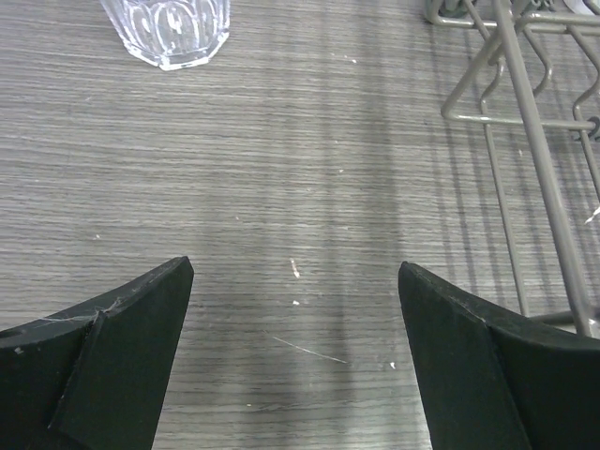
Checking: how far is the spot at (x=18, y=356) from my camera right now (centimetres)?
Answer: 5.8 cm
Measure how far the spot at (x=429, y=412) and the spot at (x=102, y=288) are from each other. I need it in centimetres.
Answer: 15.1 cm
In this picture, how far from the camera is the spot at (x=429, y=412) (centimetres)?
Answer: 11.6 cm
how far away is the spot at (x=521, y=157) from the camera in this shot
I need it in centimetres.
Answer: 22.9 cm
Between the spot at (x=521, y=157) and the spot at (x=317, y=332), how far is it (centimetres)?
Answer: 17.0 cm
